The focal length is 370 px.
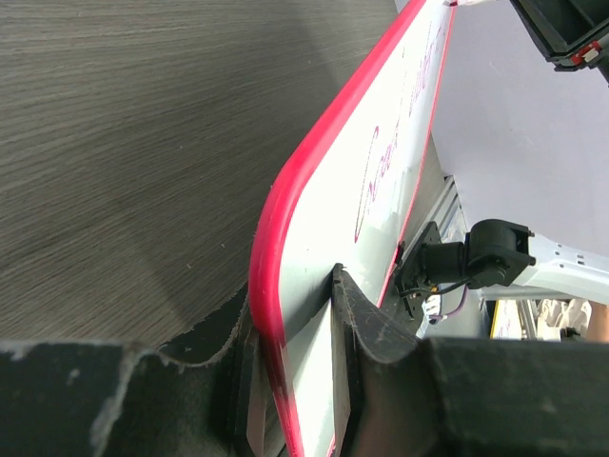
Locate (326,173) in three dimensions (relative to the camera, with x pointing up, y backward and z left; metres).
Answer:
(0.016, -0.103, -0.006)

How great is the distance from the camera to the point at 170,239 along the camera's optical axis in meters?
0.251

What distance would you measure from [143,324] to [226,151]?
0.146 meters

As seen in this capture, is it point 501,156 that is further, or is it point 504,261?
point 501,156

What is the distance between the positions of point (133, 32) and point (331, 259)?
221 mm

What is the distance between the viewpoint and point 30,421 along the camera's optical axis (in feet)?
0.097

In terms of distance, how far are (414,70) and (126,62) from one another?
0.182 metres

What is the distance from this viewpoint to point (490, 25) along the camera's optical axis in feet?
2.141

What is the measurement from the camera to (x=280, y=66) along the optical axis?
374 millimetres

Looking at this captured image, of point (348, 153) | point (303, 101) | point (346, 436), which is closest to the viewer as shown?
point (346, 436)

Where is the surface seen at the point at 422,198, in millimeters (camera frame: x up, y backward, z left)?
(57, -660, -208)

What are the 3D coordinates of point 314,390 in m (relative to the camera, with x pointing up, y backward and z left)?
(-0.070, -0.162, -0.004)

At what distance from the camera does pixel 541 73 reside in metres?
0.649

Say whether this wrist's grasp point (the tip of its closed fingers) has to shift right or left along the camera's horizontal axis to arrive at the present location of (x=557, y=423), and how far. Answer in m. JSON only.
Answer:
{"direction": "right", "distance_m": 0.024}

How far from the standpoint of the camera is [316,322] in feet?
0.446

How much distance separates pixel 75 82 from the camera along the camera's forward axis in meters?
0.214

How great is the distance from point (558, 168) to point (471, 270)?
362mm

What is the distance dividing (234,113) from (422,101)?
15.2 centimetres

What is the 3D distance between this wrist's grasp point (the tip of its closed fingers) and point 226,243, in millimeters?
152

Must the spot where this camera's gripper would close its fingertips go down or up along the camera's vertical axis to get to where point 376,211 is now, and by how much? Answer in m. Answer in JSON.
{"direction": "up", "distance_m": 0.029}

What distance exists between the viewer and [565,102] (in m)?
0.652

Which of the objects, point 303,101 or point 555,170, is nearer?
point 303,101

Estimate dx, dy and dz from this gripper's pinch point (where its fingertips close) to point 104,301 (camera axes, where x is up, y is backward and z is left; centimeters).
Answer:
(-2.2, -6.2, 11.2)

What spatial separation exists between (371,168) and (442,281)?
0.452m

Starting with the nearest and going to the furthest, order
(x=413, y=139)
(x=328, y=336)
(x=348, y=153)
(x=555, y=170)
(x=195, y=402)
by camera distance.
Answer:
1. (x=195, y=402)
2. (x=348, y=153)
3. (x=328, y=336)
4. (x=413, y=139)
5. (x=555, y=170)

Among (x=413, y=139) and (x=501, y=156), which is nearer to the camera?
(x=413, y=139)

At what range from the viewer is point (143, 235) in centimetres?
23.6
